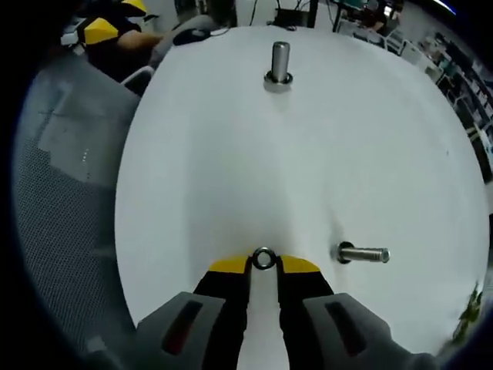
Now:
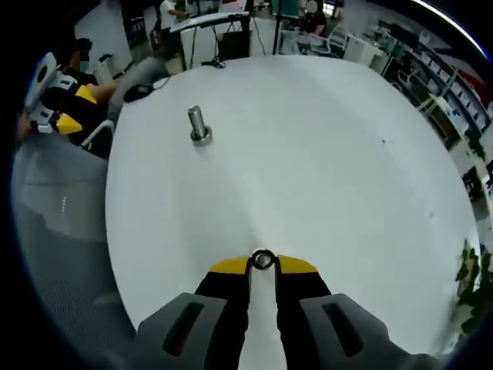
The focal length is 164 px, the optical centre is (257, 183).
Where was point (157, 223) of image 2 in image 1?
[196, 177]
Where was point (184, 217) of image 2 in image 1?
[242, 176]
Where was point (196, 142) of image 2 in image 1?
[270, 86]
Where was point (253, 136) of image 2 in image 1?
[339, 99]
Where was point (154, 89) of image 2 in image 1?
[211, 35]
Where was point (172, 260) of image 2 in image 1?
[210, 237]
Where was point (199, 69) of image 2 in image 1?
[265, 27]
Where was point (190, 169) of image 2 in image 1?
[259, 114]
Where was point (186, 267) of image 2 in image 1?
[231, 251]
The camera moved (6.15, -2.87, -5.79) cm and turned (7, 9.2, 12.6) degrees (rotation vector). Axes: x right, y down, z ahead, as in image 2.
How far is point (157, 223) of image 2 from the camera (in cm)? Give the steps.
Same point in image 1: (196, 177)
Lens distortion: too large to triangulate
Depth by eye ≈ 19.1 cm
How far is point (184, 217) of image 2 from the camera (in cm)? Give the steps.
Same point in image 1: (242, 176)
Lens distortion: too large to triangulate
Depth by eye ≈ 19.7 cm
